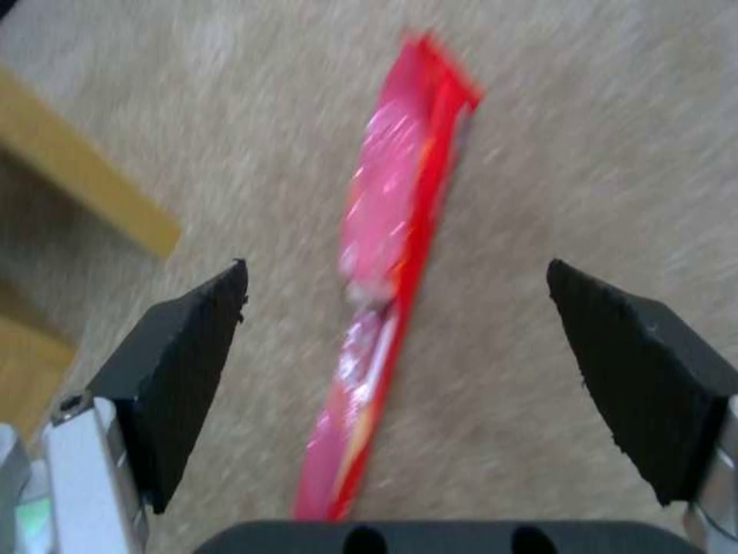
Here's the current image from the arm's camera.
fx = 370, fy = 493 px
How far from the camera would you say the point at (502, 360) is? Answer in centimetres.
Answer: 19.3
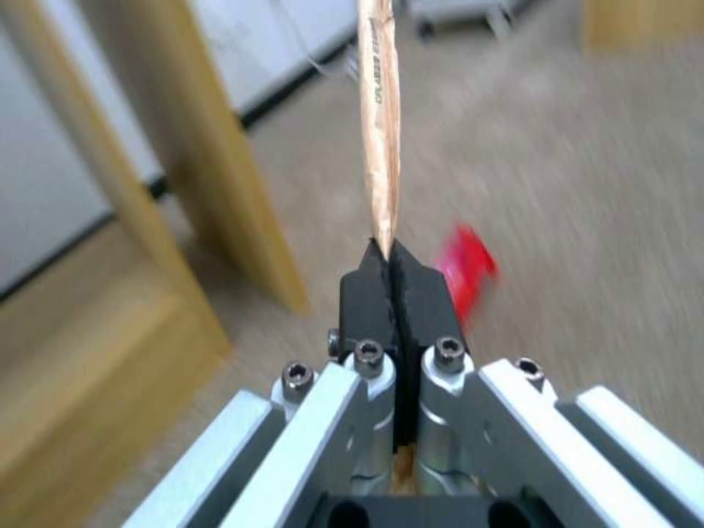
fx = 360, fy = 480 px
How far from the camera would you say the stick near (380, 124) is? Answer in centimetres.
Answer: 13.0
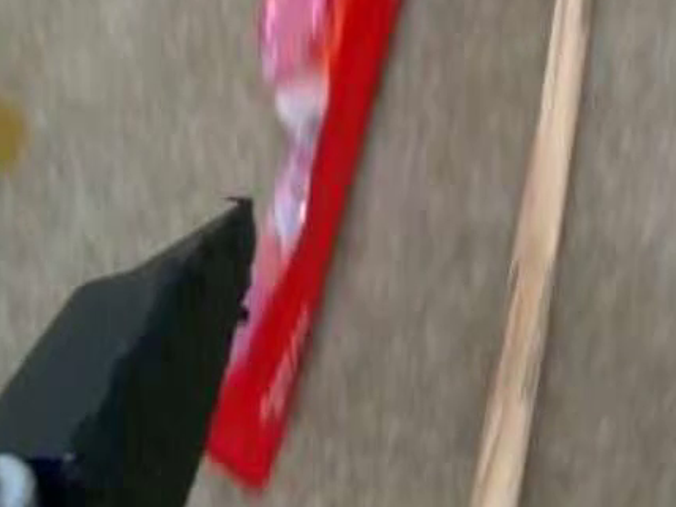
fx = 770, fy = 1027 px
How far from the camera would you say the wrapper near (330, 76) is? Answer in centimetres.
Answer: 27.9
